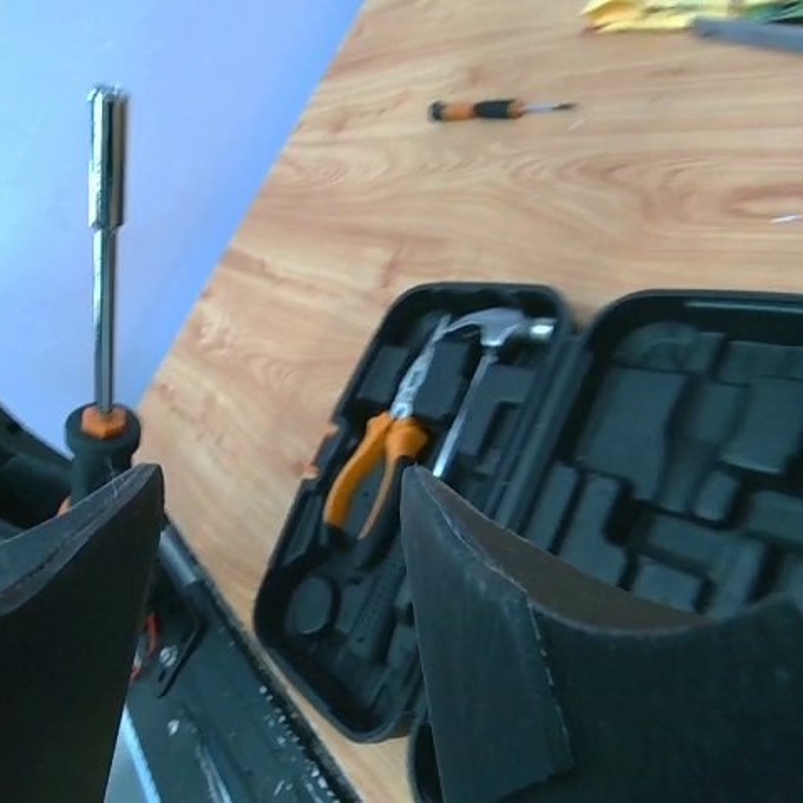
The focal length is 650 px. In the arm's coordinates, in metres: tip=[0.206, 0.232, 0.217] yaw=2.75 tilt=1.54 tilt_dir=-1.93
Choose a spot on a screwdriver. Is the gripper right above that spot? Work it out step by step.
Screwdriver: pixel (489, 109)
Going straight down, the gripper lands at: (650, 661)
Gap right in the image ~ 0.015 m (measured in the arm's xy plane; from this camera angle, the point appears left of the landing spot)
Gap up in the image ~ 0.390 m
Image right, in the arm's axes = (cos(yaw), sin(yaw)) = (cos(2.75), sin(2.75)) = (-0.924, 0.382)
Image up, in the arm's axes = (-sin(yaw), cos(yaw)) = (-0.382, -0.924)
Move = gap right * image right + gap up * image up = 0.015 * (-0.924, 0.382) + 0.390 * (-0.382, -0.924) = (-0.163, -0.355) m
New position = tip + move = (0.206, 0.232) + (-0.163, -0.355) = (0.043, -0.123) m
Length of the move = sqrt((-0.163)**2 + (-0.355)**2) = 0.391 m
Lined up (within 0.02 m)? 0.391 >= 0.02, so no
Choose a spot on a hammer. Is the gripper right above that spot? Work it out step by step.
Hammer: pixel (501, 325)
Going straight down, the gripper lands at: (650, 661)
Gap right in the image ~ -0.014 m
Gap up in the image ~ 0.180 m
Image right, in the arm's axes = (cos(yaw), sin(yaw)) = (cos(2.75), sin(2.75)) = (-0.924, 0.382)
Image up, in the arm's axes = (-sin(yaw), cos(yaw)) = (-0.382, -0.924)
Move = gap right * image right + gap up * image up = -0.014 * (-0.924, 0.382) + 0.180 * (-0.382, -0.924) = (-0.056, -0.172) m
New position = tip + move = (0.206, 0.232) + (-0.056, -0.172) = (0.150, 0.060) m
Length of the move = sqrt((-0.056)**2 + (-0.172)**2) = 0.181 m
Lined up (within 0.02 m)? 0.181 >= 0.02, so no
